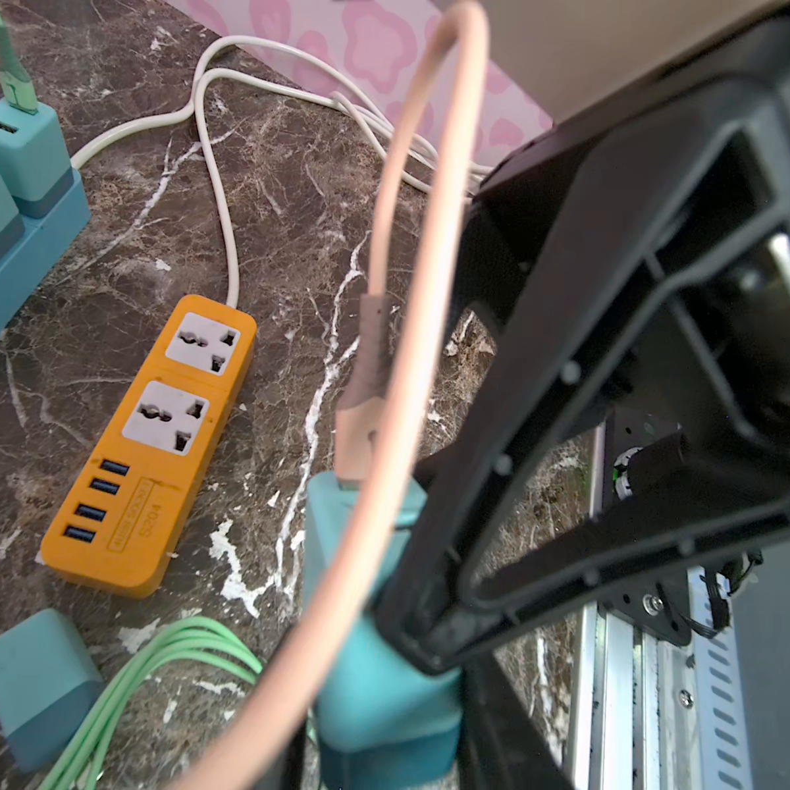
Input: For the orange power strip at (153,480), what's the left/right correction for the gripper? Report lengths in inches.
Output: I'd say 4.5 in to the left.
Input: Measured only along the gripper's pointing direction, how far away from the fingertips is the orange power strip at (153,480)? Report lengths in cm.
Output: Roughly 11.7 cm ahead of the tips.
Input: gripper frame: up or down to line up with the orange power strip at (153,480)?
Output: Move the gripper down.
